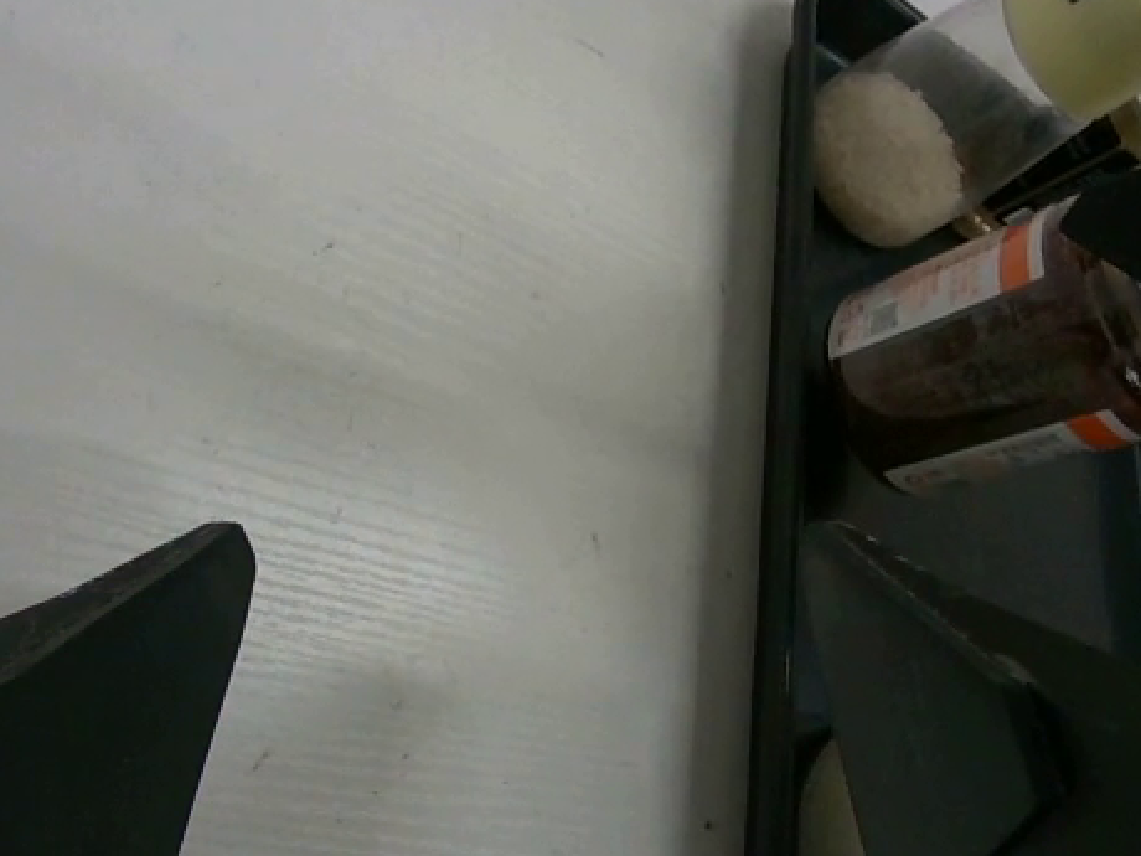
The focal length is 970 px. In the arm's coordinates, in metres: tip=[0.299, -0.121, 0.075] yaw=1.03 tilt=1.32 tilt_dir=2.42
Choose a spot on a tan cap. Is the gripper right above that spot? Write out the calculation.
Tan cap: at (1107, 16)
Spot straight below the gripper: (355, 614)
Offset right in the image ≈ 0.152 m
Offset up in the image ≈ 0.154 m
Image right, in the arm's axes = (cos(yaw), sin(yaw)) = (cos(1.03), sin(1.03)) = (0.515, 0.857)
Image up, in the arm's axes = (-sin(yaw), cos(yaw)) = (-0.857, 0.515)
Move = offset right × image right + offset up × image up = 0.152 × (0.515, 0.857) + 0.154 × (-0.857, 0.515) = (-0.054, 0.210) m
New position = tip + move = (0.299, -0.121) + (-0.054, 0.210) = (0.245, 0.089) m
Length of the move = √((-0.054)² + 0.210²) = 0.217 m
Lined up (within 0.02 m)? 0.217 ≥ 0.02, so no
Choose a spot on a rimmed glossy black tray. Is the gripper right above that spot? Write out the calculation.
Rimmed glossy black tray: at (1107, 547)
Spot straight below the gripper: (355, 614)
Offset right in the image ≈ 0.302 m
Offset up in the image ≈ 0.057 m
Image right, in the arm's axes = (cos(yaw), sin(yaw)) = (cos(1.03), sin(1.03)) = (0.515, 0.857)
Image up, in the arm's axes = (-sin(yaw), cos(yaw)) = (-0.857, 0.515)
Move = offset right × image right + offset up × image up = 0.302 × (0.515, 0.857) + 0.057 × (-0.857, 0.515) = (0.107, 0.288) m
New position = tip + move = (0.299, -0.121) + (0.107, 0.288) = (0.406, 0.167) m
Length of the move = √(0.107² + 0.288²) = 0.307 m
Lined up (within 0.02 m)? 0.307 ≥ 0.02, so no
